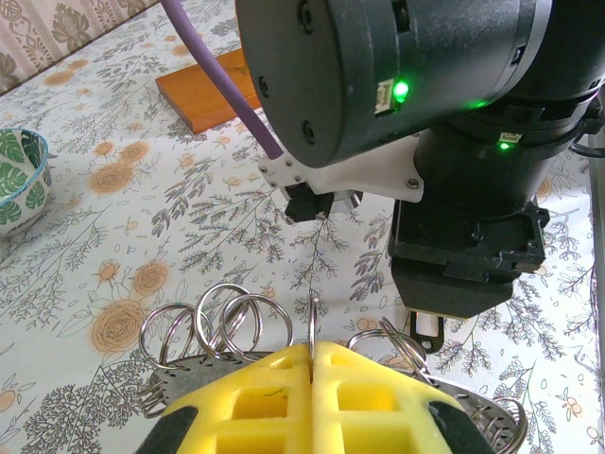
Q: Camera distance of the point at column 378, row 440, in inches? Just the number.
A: 2.4
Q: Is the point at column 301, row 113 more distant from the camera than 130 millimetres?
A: No
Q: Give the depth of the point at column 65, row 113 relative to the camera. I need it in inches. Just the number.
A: 18.1
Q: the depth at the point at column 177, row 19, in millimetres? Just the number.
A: 140
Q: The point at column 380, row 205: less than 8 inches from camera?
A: No
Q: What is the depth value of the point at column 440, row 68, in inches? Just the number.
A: 3.0
